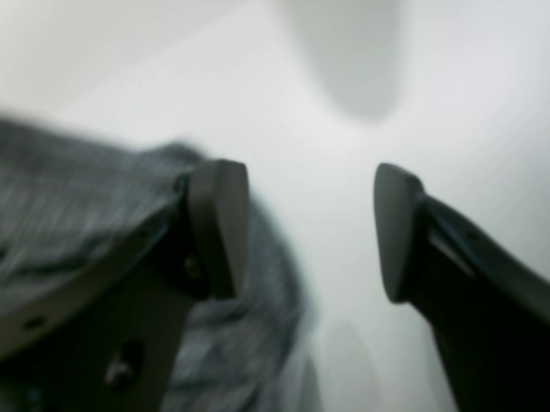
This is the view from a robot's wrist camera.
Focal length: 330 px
Input: Any idea how far point <327, 69> is from point <343, 356>?
A. 1.001 m
B. 0.199 m
C. 0.585 m
D. 0.341 m
Output: B.
Input: Any idea how far point <159, 92> is from point <369, 350>?
A. 0.326 m
B. 0.488 m
C. 0.218 m
D. 0.145 m
Output: C.
Input: Any idea how far point <351, 403> is from point <540, 150>?
A. 0.361 m
B. 0.220 m
C. 0.134 m
D. 0.591 m
Output: B.
Input: Is point <369, 350> nearer to the camera than point <159, 92>, or the other way round?
A. point <369, 350>
B. point <159, 92>
Output: A.
